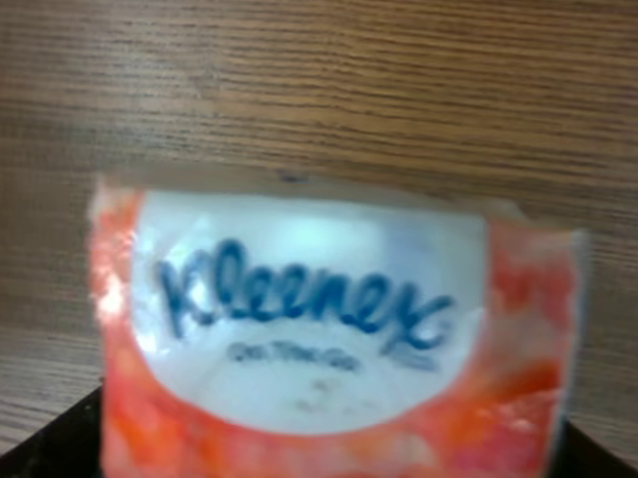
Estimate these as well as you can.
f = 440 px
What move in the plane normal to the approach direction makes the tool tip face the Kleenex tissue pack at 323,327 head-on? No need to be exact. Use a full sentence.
In the wrist camera view, aligning the jaws with the Kleenex tissue pack at 323,327 takes a move of 0 centimetres to the right and 4 centimetres up.
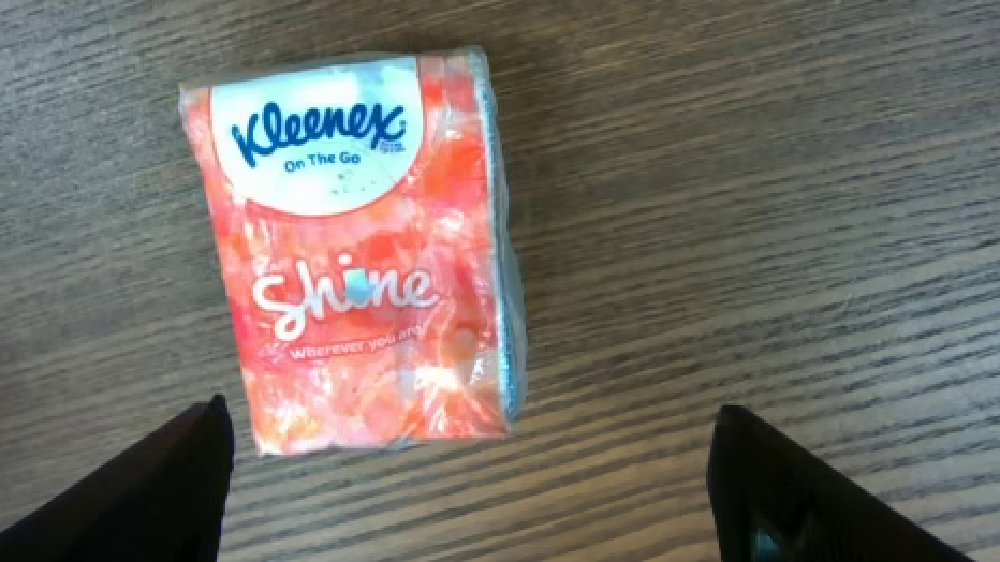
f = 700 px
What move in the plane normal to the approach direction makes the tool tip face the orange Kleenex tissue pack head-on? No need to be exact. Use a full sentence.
In the wrist camera view, aligning the jaws with the orange Kleenex tissue pack takes a move of 2 centimetres to the left and 1 centimetre up.
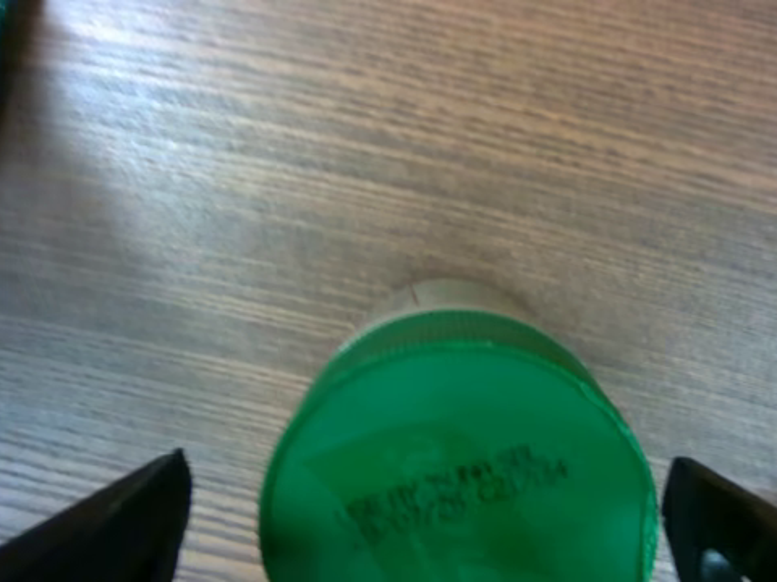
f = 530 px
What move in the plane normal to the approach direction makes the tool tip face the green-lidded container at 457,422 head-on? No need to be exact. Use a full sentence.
In the wrist camera view, aligning the jaws with the green-lidded container at 457,422 takes a move of 1 centimetre to the right and 2 centimetres up.
